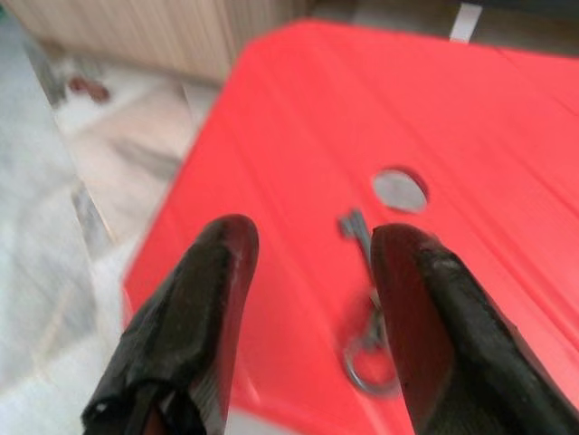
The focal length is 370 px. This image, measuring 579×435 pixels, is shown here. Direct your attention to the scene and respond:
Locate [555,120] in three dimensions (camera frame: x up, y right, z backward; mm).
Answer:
(49, 148, -197)

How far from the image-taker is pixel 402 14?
0.87 meters

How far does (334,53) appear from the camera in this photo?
9.44 inches

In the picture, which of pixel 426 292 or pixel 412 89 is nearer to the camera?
pixel 426 292

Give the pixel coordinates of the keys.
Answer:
(376, 333)

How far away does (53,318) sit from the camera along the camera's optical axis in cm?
61.6

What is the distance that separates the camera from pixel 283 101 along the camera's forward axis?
22.5 centimetres

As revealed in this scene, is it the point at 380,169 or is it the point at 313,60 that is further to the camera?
the point at 313,60

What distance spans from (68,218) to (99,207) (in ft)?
0.20

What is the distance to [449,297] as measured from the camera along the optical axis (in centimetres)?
6.3

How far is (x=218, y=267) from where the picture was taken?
0.07 meters

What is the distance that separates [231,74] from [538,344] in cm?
22.4

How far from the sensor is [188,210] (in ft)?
0.65

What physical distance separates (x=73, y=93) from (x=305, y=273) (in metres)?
0.90

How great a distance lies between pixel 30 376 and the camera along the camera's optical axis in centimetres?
57.6

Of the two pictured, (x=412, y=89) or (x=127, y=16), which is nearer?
(x=412, y=89)

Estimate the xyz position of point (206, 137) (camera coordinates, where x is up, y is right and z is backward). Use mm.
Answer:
(44, -48, -220)

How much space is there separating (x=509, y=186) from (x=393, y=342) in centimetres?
13.8
